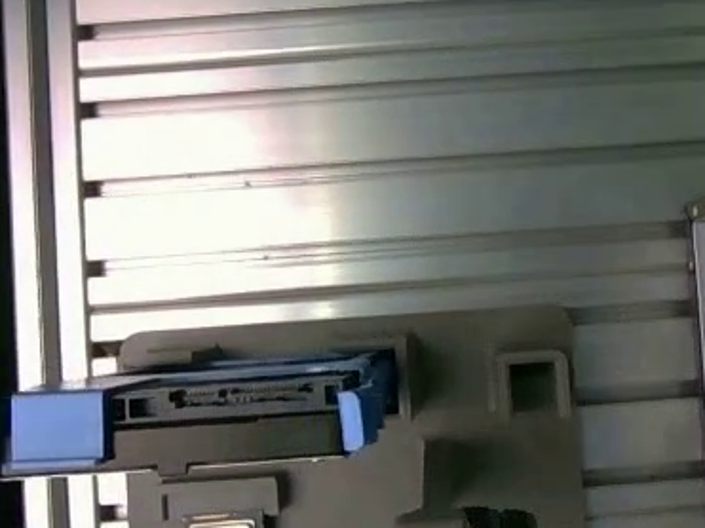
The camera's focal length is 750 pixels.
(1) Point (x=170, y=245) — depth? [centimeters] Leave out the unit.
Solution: 38.4
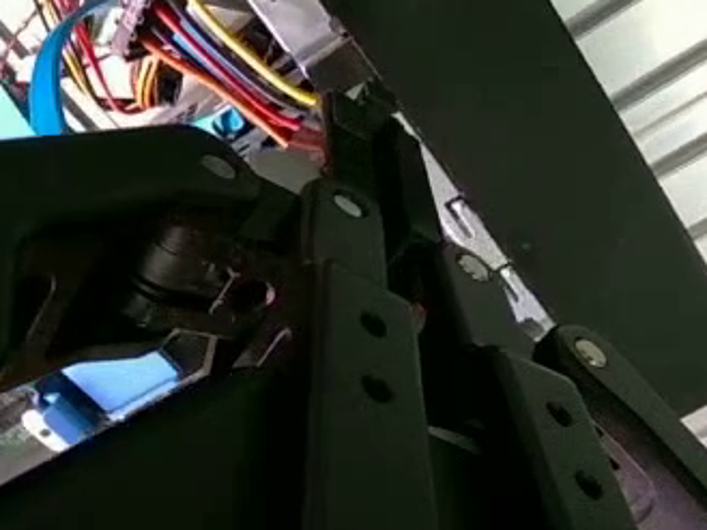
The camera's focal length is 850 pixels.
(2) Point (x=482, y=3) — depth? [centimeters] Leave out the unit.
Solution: 16.3
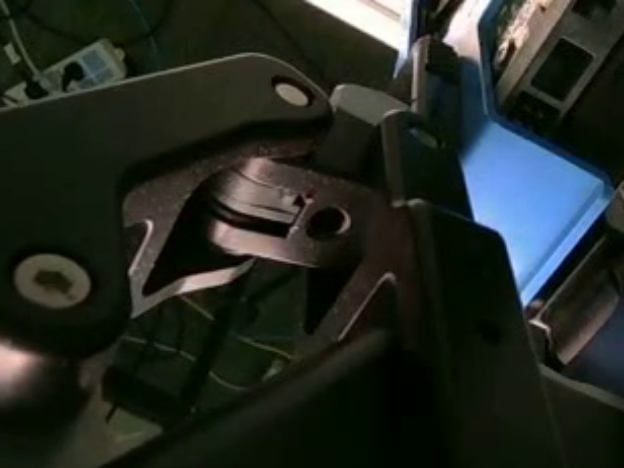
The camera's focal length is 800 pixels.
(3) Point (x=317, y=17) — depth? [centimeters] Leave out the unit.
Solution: 132.8
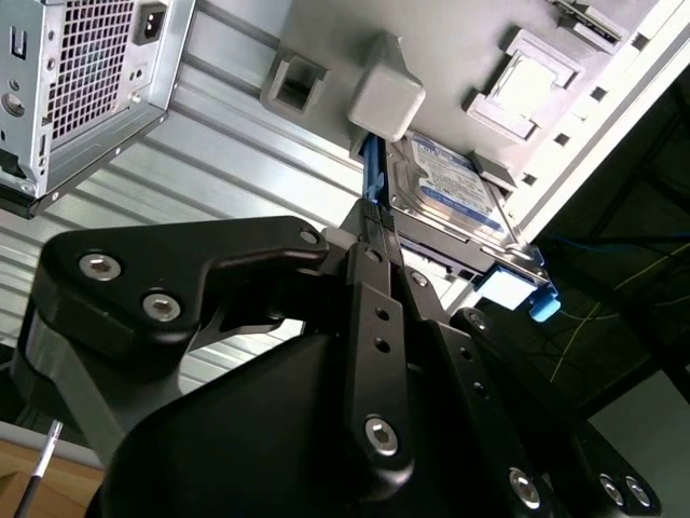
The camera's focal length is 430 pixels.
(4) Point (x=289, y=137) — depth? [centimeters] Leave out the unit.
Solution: 35.4
